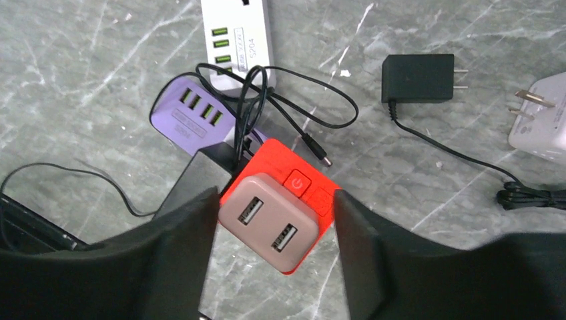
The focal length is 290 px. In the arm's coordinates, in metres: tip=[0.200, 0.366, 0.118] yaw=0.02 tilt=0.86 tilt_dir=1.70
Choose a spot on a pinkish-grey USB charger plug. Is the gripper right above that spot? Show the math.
Pinkish-grey USB charger plug: at (269, 222)
Spot straight below the gripper: (277, 194)
Offset right in the picture: about 0.002 m
Offset up in the picture: about -0.007 m
Picture right, in the arm's axes = (cos(yaw), sin(yaw)) = (cos(0.02), sin(0.02)) = (1.000, 0.020)
Picture up, in the arm's axes = (-sin(yaw), cos(yaw)) = (-0.020, 1.000)
Move = offset right * picture right + offset up * picture up = 0.002 * (1.000, 0.020) + (-0.007) * (-0.020, 1.000) = (0.002, -0.007) m
New position = tip + move = (0.200, 0.366) + (0.002, -0.007) = (0.202, 0.359) m
Distance to move = sqrt(0.002^2 + (-0.007)^2) = 0.007 m
Lined up (within 0.02 m)? 0.007 < 0.02, so yes
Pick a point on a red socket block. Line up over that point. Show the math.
Red socket block: at (322, 201)
Spot straight below the gripper: (277, 194)
Offset right in the picture: about 0.023 m
Offset up in the picture: about -0.005 m
Picture right, in the arm's axes = (cos(yaw), sin(yaw)) = (cos(0.02), sin(0.02)) = (1.000, 0.020)
Picture up, in the arm's axes = (-sin(yaw), cos(yaw)) = (-0.020, 1.000)
Move = offset right * picture right + offset up * picture up = 0.023 * (1.000, 0.020) + (-0.005) * (-0.020, 1.000) = (0.023, -0.005) m
New position = tip + move = (0.200, 0.366) + (0.023, -0.005) = (0.223, 0.361) m
Distance to move = sqrt(0.023^2 + (-0.005)^2) = 0.024 m
Lined up already (within 0.02 m)? 0.024 >= 0.02, so no
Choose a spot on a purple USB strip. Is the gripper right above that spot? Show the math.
Purple USB strip: at (190, 117)
Spot straight below the gripper: (277, 194)
Offset right in the picture: about -0.082 m
Offset up in the picture: about 0.052 m
Picture right, in the arm's axes = (cos(yaw), sin(yaw)) = (cos(0.02), sin(0.02)) = (1.000, 0.020)
Picture up, in the arm's axes = (-sin(yaw), cos(yaw)) = (-0.020, 1.000)
Move = offset right * picture right + offset up * picture up = -0.082 * (1.000, 0.020) + 0.052 * (-0.020, 1.000) = (-0.083, 0.050) m
New position = tip + move = (0.200, 0.366) + (-0.083, 0.050) = (0.117, 0.416) m
Distance to move = sqrt((-0.083)^2 + 0.050^2) = 0.097 m
Lined up (within 0.02 m)? 0.097 >= 0.02, so no
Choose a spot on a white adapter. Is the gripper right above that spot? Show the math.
White adapter: at (540, 123)
Spot straight below the gripper: (277, 194)
Offset right in the picture: about 0.177 m
Offset up in the picture: about 0.042 m
Picture right, in the arm's axes = (cos(yaw), sin(yaw)) = (cos(0.02), sin(0.02)) = (1.000, 0.020)
Picture up, in the arm's axes = (-sin(yaw), cos(yaw)) = (-0.020, 1.000)
Move = offset right * picture right + offset up * picture up = 0.177 * (1.000, 0.020) + 0.042 * (-0.020, 1.000) = (0.176, 0.046) m
New position = tip + move = (0.200, 0.366) + (0.176, 0.046) = (0.376, 0.412) m
Distance to move = sqrt(0.176^2 + 0.046^2) = 0.182 m
Lined up (within 0.02 m)? 0.182 >= 0.02, so no
